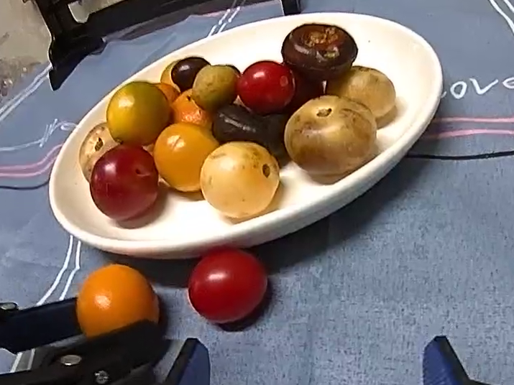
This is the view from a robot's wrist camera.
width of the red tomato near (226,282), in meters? 0.032 m.
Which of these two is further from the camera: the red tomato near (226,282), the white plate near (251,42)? The white plate.
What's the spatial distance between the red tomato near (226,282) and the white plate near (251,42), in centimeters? 24.9 cm.
